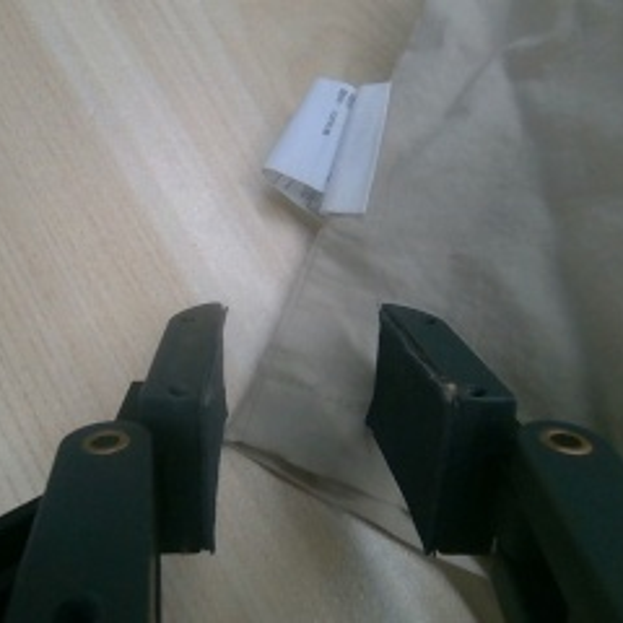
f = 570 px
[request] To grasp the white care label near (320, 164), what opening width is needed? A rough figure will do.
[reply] 2 cm, roughly.
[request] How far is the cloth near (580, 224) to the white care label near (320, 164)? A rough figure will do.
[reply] Just about 5 cm.
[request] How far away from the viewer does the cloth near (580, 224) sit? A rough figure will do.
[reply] About 10 cm from the camera.
